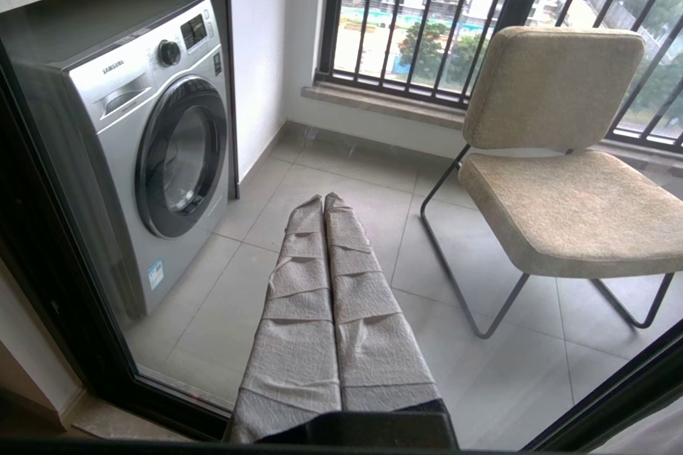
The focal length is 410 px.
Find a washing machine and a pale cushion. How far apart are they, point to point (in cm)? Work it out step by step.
Washing machine: at (119, 64), depth ≈ 87.0 cm
Pale cushion: at (558, 70), depth ≈ 128.3 cm
Gap across the image ≈ 122.7 cm
Depth gap = 128.3 − 87.0 = 41.3 cm
Distance = √(gap across the image² + depth gap²) = √(122.7² + 41.3²) = 129.5 cm
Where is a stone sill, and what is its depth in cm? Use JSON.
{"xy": [378, 102], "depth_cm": 188.8}
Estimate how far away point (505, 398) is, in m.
1.190
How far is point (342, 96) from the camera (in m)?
1.924
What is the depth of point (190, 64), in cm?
108.9
